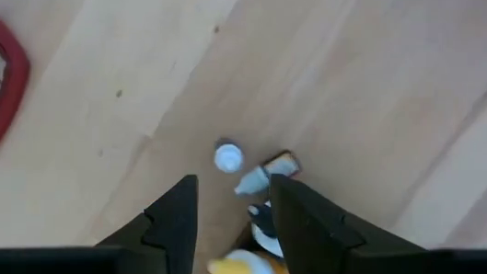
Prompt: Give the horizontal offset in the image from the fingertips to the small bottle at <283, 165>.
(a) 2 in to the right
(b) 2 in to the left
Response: a

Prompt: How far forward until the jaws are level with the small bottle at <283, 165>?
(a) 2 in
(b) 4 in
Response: b

